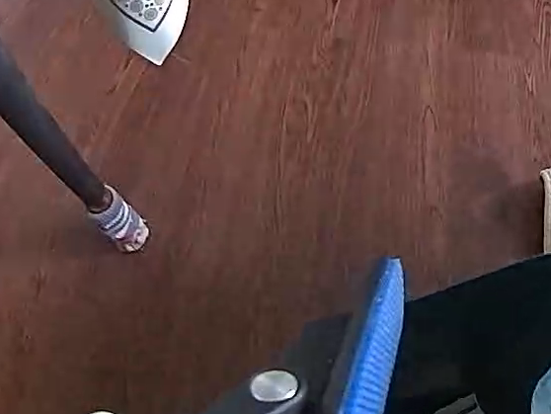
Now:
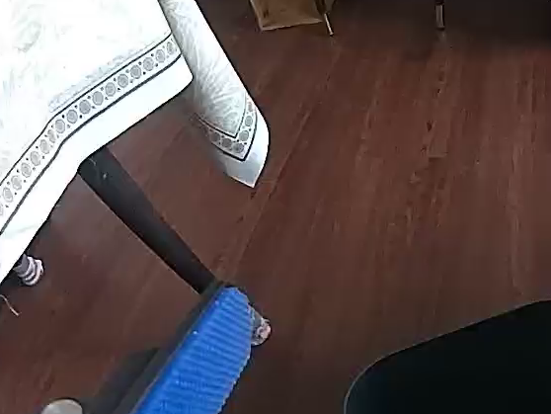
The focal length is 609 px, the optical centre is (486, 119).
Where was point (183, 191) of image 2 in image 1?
[47, 50]
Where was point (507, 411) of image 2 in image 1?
[451, 362]
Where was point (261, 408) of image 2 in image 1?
[140, 332]
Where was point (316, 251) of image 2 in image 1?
[201, 137]
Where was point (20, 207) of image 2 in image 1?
out of view
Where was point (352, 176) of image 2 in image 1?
[244, 49]
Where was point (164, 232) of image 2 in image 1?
[37, 116]
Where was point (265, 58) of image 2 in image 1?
out of view
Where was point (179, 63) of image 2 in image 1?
out of view
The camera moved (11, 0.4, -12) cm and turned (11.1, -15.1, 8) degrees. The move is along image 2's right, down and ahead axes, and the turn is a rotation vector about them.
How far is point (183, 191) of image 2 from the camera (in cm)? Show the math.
Match in image 1: (47, 50)
Lens distortion: too large to triangulate
Estimated depth ≈ 105.6 cm
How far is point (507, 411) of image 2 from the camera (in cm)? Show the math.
Match in image 1: (451, 362)
Lens distortion: too large to triangulate
Estimated depth ≈ 55.7 cm
